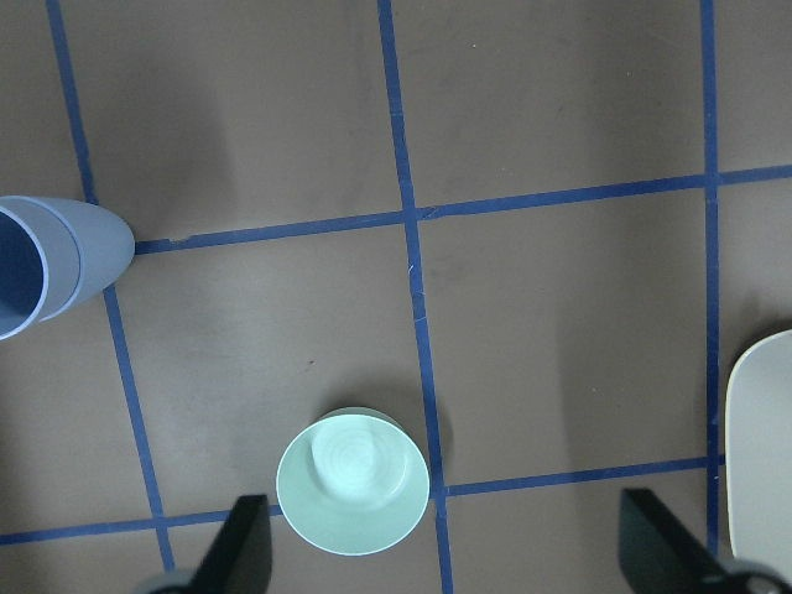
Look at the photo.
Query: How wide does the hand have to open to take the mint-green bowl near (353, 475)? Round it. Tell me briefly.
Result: 0.12 m wide.
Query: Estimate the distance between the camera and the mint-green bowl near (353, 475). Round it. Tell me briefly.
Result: Looks like 0.49 m.
